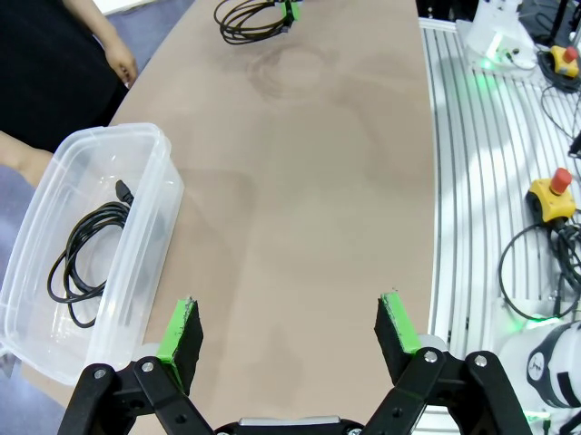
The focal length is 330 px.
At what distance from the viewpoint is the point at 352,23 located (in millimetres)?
600

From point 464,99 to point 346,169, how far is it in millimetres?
443

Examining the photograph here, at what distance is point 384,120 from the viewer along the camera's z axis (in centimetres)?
47.4

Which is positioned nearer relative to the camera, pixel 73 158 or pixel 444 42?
pixel 73 158

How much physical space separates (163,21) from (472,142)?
277.0 centimetres

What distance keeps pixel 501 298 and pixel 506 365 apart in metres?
0.119

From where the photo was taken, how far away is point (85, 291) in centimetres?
39.1

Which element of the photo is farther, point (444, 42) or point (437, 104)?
point (444, 42)

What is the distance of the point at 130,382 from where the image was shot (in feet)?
0.292

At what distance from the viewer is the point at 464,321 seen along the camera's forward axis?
46.8 centimetres

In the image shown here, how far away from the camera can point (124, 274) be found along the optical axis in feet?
1.030

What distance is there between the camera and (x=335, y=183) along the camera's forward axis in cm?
44.0

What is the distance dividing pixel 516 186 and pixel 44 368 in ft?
2.670

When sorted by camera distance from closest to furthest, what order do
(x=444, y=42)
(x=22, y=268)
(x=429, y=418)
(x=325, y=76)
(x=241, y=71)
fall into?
(x=22, y=268), (x=429, y=418), (x=325, y=76), (x=241, y=71), (x=444, y=42)

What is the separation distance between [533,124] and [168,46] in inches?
34.90

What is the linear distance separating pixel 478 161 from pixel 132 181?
64.4 centimetres

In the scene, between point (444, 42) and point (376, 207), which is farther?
point (444, 42)

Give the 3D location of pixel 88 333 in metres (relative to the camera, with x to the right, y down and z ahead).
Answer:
(-0.286, 0.158, 0.390)

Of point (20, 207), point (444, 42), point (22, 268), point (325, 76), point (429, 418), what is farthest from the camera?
point (20, 207)

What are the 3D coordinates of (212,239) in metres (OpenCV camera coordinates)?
(-0.102, 0.022, 0.432)

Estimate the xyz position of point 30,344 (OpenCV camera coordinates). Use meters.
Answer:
(-0.351, 0.165, 0.324)

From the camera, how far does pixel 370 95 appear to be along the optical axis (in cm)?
50.1

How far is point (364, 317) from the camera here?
36.1 cm
